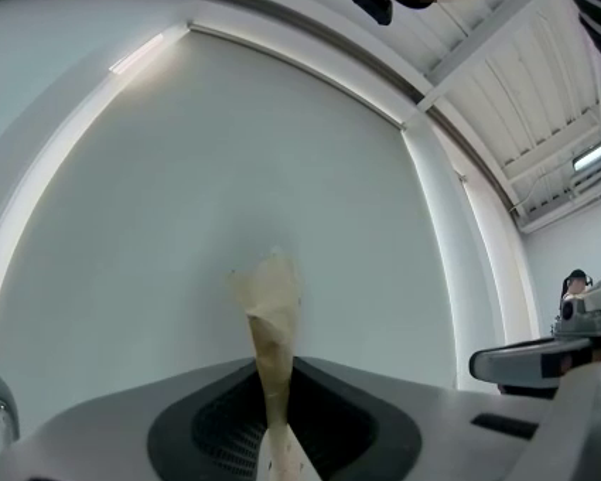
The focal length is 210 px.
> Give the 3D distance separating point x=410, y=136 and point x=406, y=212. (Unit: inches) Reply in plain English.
About 33.4 inches apart.
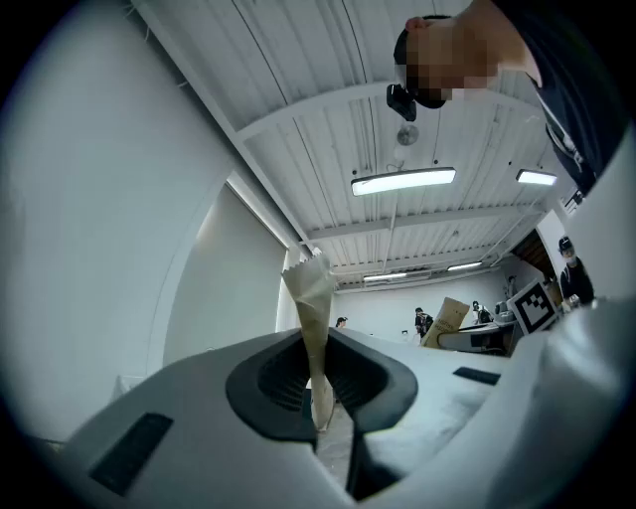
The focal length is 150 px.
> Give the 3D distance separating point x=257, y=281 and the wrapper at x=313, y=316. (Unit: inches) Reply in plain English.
About 75.1 inches apart.
